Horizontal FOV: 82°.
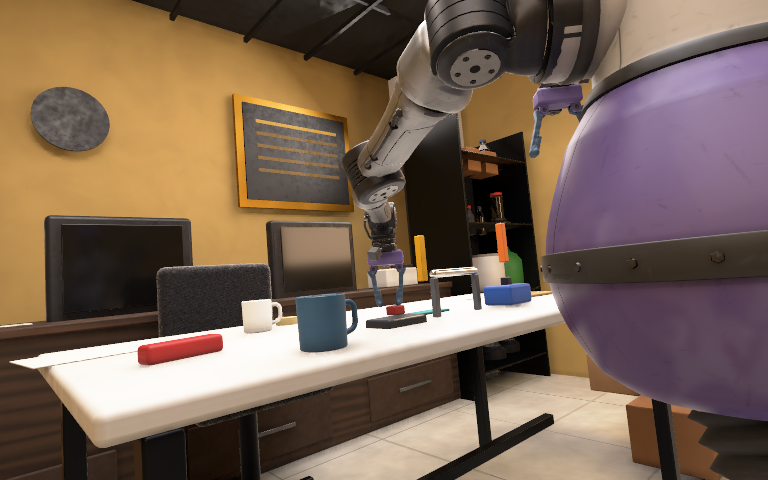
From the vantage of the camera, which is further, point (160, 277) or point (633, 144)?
point (160, 277)

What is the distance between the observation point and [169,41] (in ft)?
10.68

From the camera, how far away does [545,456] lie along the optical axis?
200.9 cm

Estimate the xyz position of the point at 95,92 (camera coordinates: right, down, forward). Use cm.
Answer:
(-188.6, -96.4, 290.2)

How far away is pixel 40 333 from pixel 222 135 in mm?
2176

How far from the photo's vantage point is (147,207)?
119.05 inches

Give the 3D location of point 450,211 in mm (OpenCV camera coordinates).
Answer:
(463, -198, 3088)

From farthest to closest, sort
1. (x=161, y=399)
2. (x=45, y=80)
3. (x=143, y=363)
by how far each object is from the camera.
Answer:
1. (x=45, y=80)
2. (x=143, y=363)
3. (x=161, y=399)

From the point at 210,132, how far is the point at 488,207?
2335mm

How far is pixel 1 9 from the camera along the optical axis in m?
2.63

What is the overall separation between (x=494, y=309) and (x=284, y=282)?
1463mm

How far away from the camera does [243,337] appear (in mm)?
1113

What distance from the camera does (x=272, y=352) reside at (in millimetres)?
812

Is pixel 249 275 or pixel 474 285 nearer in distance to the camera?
pixel 474 285

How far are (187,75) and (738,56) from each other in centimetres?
359.9

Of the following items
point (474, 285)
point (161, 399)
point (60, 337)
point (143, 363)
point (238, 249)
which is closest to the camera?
point (161, 399)

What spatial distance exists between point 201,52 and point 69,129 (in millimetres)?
1153

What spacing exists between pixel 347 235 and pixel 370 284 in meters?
0.39

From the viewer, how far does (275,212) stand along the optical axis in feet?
11.99

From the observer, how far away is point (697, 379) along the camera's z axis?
1.103 ft

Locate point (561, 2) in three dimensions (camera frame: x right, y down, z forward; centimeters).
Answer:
(18.2, -24.3, 45.4)

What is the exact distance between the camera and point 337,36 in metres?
3.80

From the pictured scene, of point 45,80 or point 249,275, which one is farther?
point 45,80
